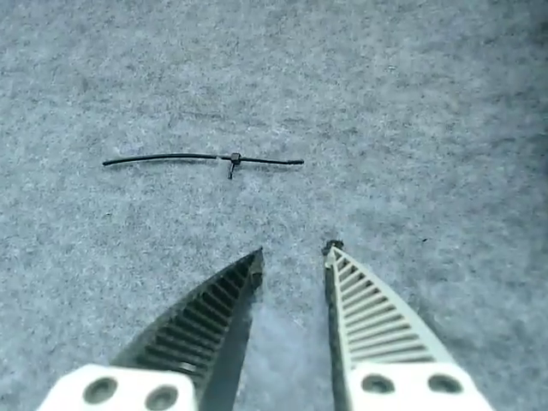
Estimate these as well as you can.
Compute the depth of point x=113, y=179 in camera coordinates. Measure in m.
0.213 m
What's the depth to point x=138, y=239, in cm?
19.8 cm
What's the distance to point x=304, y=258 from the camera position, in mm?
178 mm
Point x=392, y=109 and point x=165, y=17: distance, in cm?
15.1 cm
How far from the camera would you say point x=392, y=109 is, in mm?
192 mm
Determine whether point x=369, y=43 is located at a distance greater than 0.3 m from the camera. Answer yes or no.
no
